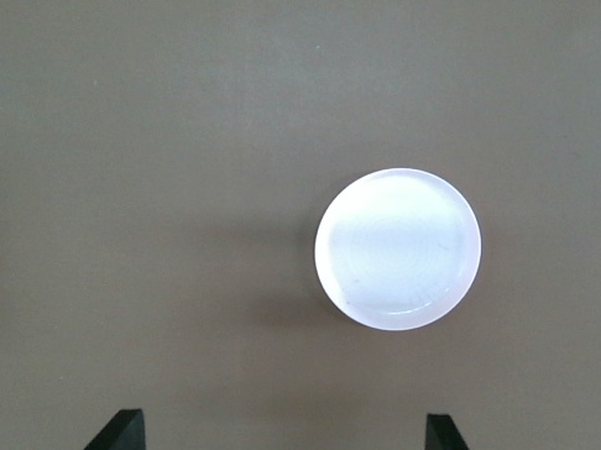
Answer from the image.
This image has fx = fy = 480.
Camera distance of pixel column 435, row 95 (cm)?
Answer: 51.9
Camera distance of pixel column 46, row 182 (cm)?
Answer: 54.8
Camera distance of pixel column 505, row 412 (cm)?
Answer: 56.9
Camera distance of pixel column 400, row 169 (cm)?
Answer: 51.5
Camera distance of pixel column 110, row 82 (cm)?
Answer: 52.9
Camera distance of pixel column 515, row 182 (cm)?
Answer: 52.9
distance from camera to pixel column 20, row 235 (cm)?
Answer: 55.7
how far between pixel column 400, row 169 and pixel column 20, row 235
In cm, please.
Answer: 43.5
